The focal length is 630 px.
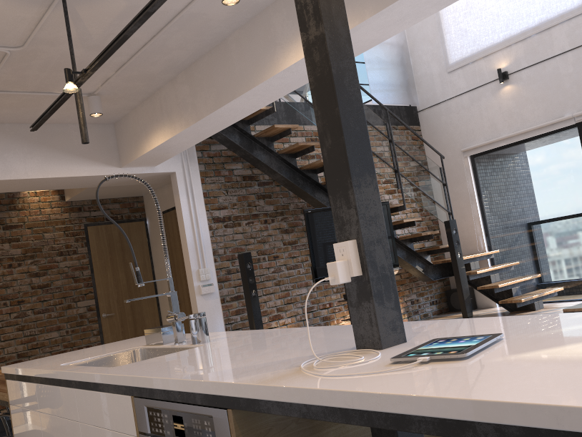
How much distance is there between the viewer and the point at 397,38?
896 cm

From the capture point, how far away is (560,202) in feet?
24.6

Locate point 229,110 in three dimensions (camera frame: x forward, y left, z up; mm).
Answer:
(4831, 468, 819)

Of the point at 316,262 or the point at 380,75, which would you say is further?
the point at 380,75

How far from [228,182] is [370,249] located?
539cm

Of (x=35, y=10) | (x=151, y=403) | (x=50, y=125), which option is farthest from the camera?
(x=50, y=125)

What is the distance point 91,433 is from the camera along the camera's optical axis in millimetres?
2440

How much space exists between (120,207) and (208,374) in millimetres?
6599

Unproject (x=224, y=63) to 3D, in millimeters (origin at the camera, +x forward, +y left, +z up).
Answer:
(4625, 484, 1127)

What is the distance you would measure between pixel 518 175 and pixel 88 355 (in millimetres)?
6242

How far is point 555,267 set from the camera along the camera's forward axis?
762cm

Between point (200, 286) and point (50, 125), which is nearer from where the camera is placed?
point (50, 125)

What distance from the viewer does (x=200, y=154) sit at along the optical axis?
682cm

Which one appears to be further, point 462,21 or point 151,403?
point 462,21

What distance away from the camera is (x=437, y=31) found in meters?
8.64

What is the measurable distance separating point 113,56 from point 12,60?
25.9 inches

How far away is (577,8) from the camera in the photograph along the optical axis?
7.05m

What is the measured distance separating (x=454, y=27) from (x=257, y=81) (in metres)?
5.01

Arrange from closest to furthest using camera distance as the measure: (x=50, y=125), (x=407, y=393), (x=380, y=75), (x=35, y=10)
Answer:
(x=407, y=393) → (x=35, y=10) → (x=50, y=125) → (x=380, y=75)

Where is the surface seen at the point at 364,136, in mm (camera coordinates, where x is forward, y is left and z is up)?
(1734, -201, 225)

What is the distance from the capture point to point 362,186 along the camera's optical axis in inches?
66.9

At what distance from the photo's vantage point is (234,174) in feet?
23.1

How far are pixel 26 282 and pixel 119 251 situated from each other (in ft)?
3.75
